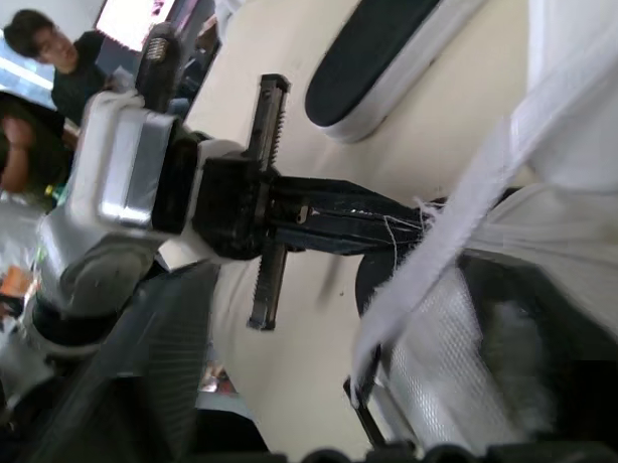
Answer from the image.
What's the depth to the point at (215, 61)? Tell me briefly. The depth of the point at (215, 61) is 678 millimeters.
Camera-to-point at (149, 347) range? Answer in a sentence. In this image, the depth of the point at (149, 347) is roughly 65 millimeters.
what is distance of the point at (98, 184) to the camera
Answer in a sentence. The distance from the camera to the point at (98, 184) is 128 millimeters.
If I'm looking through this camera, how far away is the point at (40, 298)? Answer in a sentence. As far as I can tell, the point at (40, 298) is 268 millimeters from the camera.
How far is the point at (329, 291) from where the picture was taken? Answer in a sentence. Along the camera's viewing axis, the point at (329, 291) is 242 millimeters out.
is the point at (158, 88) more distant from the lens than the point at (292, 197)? no
